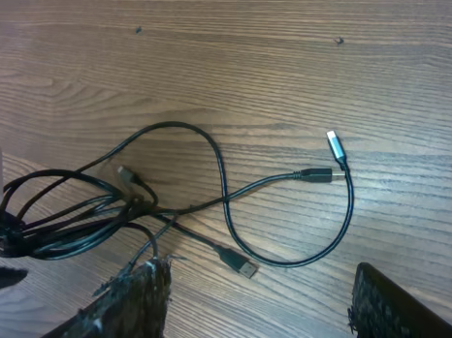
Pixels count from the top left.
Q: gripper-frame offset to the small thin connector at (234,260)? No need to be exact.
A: Left 32 mm, down 147 mm, forward 171 mm
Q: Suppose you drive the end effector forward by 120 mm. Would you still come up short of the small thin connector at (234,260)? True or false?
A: True
